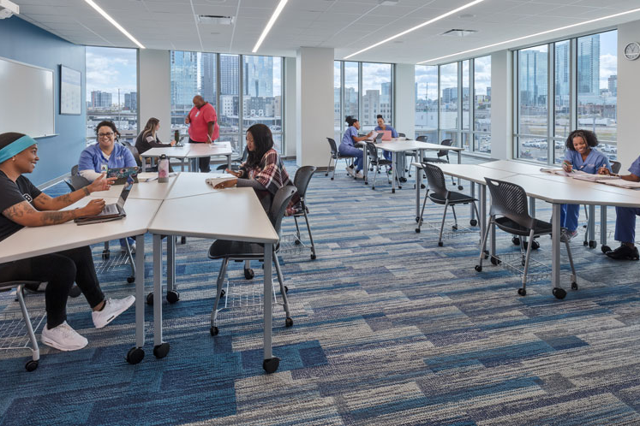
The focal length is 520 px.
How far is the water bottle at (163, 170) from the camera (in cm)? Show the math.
Opposite edges: (163, 154), (163, 182)
Physical span ~ 22.4 cm
Span in the image = 182 - 154 = 28 px
Depth = focal length * physical span / span in the image = 520 * 22.4 / 28 = 416.0 cm
